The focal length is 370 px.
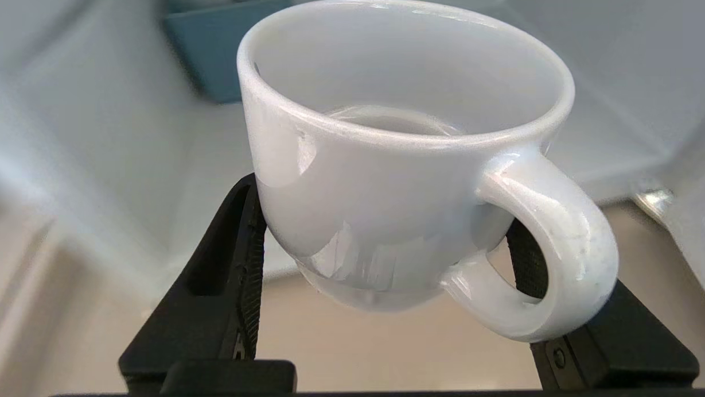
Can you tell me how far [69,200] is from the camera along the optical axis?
0.168 metres

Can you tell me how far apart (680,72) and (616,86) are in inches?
1.56

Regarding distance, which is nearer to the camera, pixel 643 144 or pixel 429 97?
pixel 429 97

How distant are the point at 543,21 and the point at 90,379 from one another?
0.411 m

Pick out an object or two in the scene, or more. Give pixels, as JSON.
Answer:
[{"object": "cup", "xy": [406, 166]}]

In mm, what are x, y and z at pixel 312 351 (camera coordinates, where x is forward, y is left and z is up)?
(235, 25, -96)

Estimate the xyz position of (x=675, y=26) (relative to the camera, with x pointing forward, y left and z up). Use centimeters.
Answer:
(19.8, -17.0, 9.0)

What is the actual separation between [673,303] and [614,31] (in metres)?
0.175

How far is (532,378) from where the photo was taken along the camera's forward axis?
0.216 meters

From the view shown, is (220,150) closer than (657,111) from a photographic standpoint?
No

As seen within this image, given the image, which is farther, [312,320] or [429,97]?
[312,320]

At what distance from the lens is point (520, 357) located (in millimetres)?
223

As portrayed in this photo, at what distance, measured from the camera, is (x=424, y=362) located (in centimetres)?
22.6

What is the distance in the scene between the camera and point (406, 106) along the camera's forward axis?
0.134m

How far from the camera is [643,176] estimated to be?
23.7 cm

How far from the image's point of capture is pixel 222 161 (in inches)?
10.89

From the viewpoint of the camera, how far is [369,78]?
0.129 meters

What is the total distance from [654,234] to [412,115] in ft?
0.783
